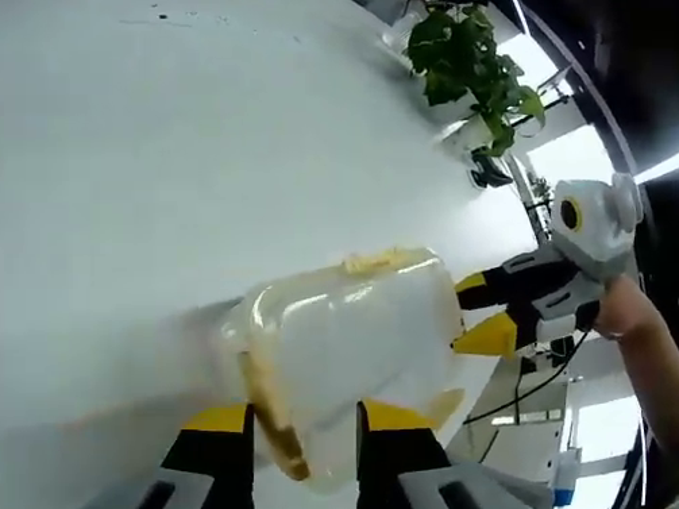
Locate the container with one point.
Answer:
(348,339)

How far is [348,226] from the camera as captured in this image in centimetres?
26.4

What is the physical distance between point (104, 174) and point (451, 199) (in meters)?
0.477

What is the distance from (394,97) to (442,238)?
0.277 metres

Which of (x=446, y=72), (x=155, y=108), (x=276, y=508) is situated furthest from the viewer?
(x=446, y=72)

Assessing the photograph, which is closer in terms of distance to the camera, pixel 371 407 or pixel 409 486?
pixel 409 486

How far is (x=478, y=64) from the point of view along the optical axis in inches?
17.01

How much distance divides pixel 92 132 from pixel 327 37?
0.427m

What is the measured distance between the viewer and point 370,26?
23.99 inches

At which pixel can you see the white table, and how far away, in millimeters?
(85, 173), 123 millimeters

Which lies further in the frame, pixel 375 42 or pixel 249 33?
pixel 375 42

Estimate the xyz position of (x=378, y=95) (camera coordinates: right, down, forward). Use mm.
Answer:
(68, -263, 418)

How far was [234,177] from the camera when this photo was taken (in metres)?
0.199

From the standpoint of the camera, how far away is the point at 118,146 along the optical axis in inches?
5.61

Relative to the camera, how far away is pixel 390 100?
443 millimetres

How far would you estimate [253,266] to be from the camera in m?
0.188

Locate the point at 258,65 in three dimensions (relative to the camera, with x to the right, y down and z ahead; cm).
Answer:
(-8.5, -21.2, 25.8)

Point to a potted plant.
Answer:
[474,57]

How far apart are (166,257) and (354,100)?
323 mm

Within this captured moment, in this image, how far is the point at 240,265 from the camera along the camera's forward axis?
7.21 inches
